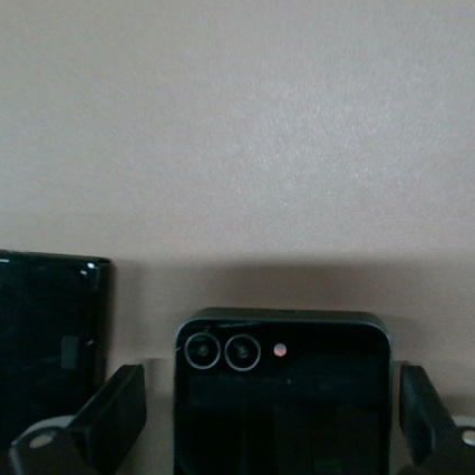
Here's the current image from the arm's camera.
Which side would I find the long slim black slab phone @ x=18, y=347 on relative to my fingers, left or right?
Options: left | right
left
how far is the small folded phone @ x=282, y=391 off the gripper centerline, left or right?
Right: 0.5 cm.
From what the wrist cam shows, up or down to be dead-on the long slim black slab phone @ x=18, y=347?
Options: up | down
up
